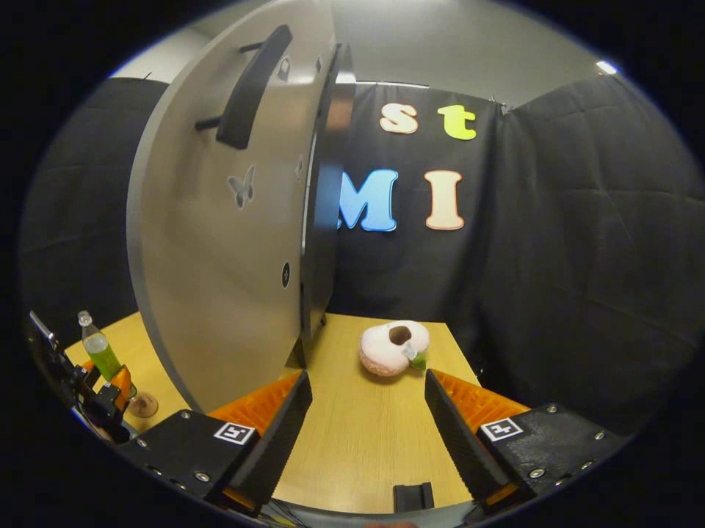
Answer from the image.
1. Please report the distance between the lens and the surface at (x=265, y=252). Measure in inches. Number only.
10.4
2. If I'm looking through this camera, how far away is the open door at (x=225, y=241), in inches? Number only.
7.0
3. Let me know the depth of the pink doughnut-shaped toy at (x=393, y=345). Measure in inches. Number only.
19.2
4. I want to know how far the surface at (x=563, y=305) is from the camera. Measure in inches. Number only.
19.6
